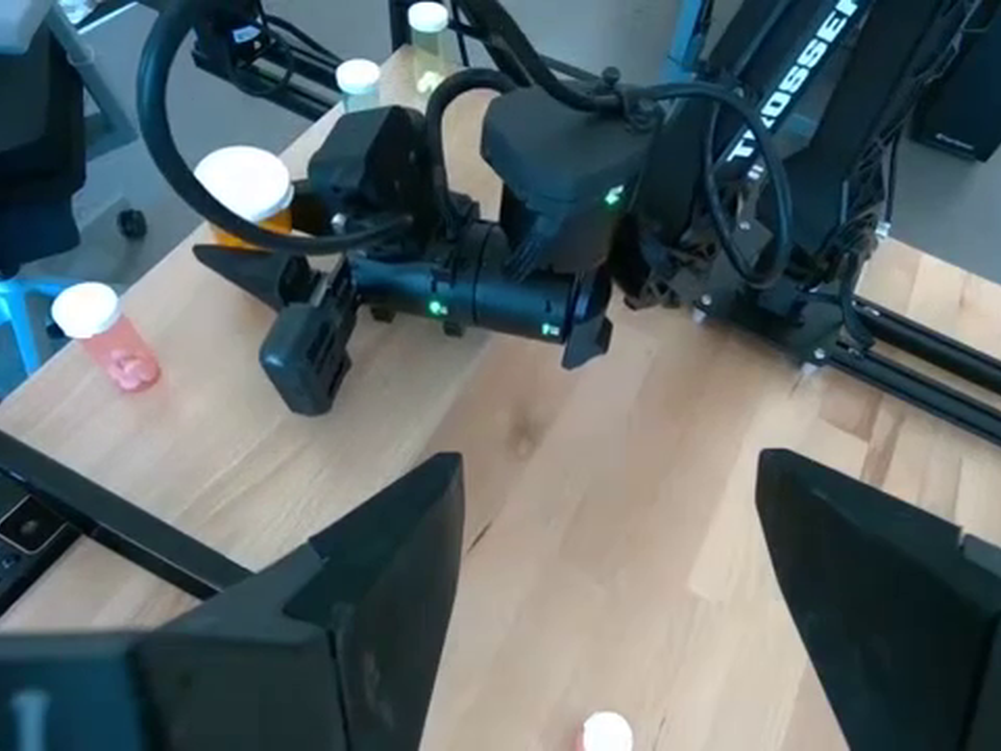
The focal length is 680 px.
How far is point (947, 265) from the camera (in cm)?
68.5
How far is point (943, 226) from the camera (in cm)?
196.3
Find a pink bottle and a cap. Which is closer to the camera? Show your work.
Pink bottle: at (92, 322), depth ~ 31.1 cm
Cap: at (240, 174), depth ~ 35.2 cm
Comparison: 31.1 < 35.2
Answer: pink bottle
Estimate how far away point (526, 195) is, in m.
0.285
